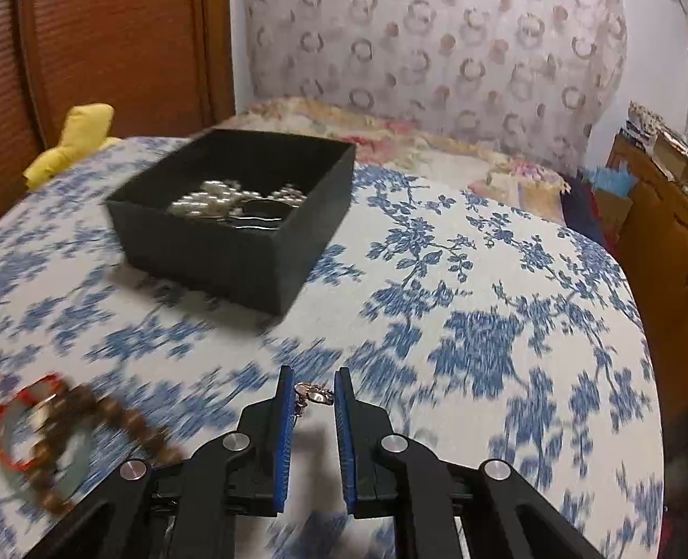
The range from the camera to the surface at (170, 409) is 137 mm.
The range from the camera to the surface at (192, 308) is 183 mm.
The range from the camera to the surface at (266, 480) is 66 mm.
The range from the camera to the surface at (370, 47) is 1631 mm.
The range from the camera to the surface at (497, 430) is 141 mm.
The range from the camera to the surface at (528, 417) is 146 mm.
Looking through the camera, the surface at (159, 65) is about 852 mm away.
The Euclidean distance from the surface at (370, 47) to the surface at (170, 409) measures 2087 mm.
